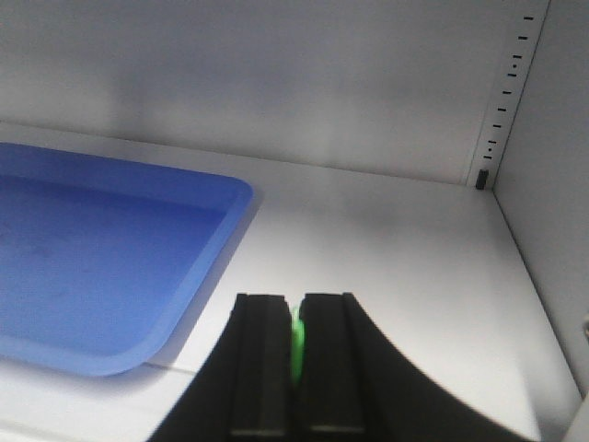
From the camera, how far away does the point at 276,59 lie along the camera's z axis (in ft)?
1.801

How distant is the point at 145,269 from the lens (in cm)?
37.4

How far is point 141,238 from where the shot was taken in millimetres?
413

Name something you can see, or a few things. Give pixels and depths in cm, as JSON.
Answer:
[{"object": "green spoon", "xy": [298, 345], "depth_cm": 9.8}]

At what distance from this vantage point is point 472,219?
1.607 ft

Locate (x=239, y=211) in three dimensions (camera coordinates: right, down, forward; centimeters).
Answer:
(-4.8, 0.5, 41.8)

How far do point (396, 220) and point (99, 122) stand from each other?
42.1 cm

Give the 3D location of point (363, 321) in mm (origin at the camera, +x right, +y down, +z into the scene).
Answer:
(15, 25, 100)

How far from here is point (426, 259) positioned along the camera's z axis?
0.422 metres

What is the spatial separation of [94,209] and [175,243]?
0.341 feet

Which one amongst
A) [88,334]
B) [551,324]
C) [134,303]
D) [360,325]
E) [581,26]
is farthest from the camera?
[581,26]

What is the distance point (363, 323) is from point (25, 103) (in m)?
0.682

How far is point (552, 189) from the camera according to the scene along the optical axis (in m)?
0.415

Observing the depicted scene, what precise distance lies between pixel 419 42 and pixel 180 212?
32.0cm

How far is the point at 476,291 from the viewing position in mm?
386

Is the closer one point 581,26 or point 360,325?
point 360,325

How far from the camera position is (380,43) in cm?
52.1

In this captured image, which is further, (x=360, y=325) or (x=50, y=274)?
(x=50, y=274)
